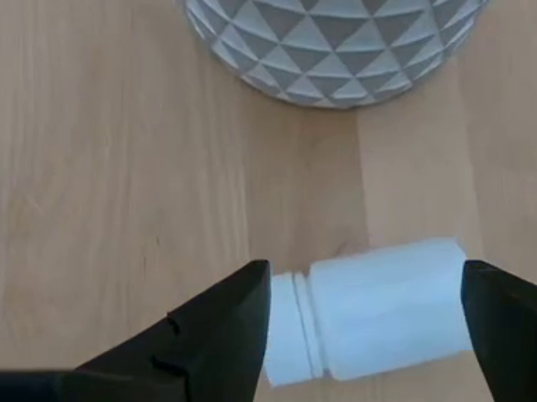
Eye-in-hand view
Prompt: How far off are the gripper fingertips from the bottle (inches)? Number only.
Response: 1.5

